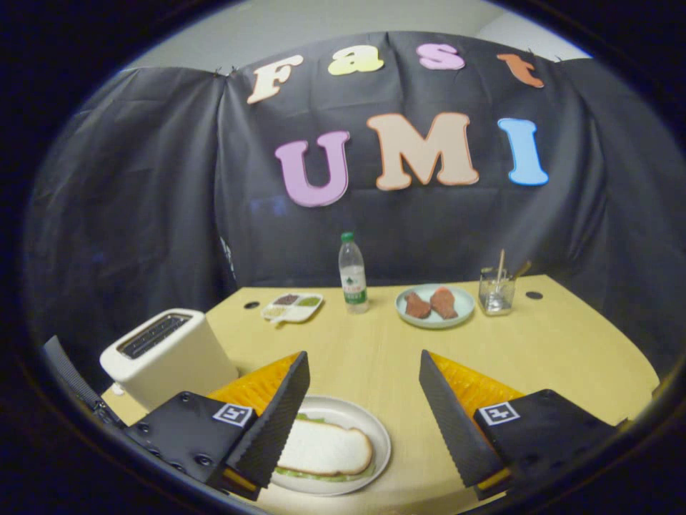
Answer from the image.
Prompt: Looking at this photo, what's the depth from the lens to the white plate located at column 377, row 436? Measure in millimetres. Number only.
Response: 218

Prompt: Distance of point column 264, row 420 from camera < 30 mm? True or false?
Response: False

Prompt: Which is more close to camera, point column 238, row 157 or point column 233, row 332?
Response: point column 233, row 332

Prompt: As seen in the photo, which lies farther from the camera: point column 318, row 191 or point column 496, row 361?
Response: point column 318, row 191

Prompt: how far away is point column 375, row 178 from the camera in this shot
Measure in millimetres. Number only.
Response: 797

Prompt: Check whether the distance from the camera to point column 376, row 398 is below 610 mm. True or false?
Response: True

